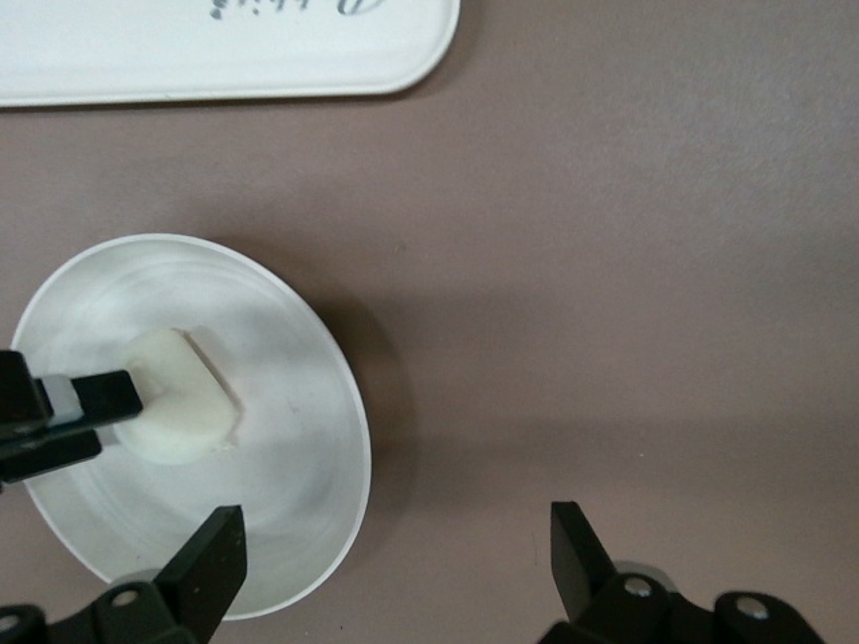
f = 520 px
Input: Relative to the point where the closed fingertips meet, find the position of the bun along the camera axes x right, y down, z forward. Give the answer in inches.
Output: [-4.6, -0.8, 4.0]
